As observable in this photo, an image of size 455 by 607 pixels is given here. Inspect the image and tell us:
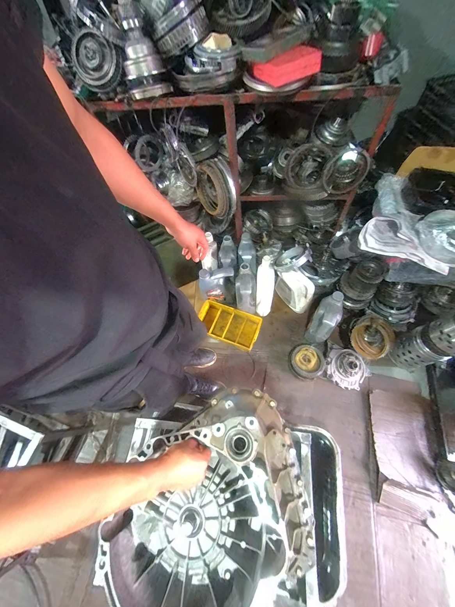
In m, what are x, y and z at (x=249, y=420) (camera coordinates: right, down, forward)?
(0.049, 0.261, 0.508)

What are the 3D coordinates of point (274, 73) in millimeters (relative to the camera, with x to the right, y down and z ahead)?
(156, -760, 754)

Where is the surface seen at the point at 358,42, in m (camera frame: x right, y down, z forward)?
(0.545, -1.082, 0.945)

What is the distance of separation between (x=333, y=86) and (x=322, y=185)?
33.1 centimetres

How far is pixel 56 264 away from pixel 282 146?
47.86 inches

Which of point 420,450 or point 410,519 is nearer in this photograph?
point 410,519

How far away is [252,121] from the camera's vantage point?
994mm

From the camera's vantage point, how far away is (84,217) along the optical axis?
20.9cm

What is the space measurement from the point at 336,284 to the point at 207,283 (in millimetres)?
694

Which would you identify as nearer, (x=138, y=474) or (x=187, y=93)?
(x=138, y=474)

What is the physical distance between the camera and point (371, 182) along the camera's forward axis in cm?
158.8

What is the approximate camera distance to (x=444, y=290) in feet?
3.927

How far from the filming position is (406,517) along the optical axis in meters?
0.965

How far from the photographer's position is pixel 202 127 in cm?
109.6

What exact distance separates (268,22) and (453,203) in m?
1.115

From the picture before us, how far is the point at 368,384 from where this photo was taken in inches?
46.07

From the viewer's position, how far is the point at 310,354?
121.6 cm

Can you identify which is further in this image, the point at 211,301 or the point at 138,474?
the point at 211,301

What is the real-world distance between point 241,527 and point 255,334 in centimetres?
81.6

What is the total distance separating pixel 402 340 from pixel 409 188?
0.753m

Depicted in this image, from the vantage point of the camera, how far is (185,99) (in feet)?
2.792
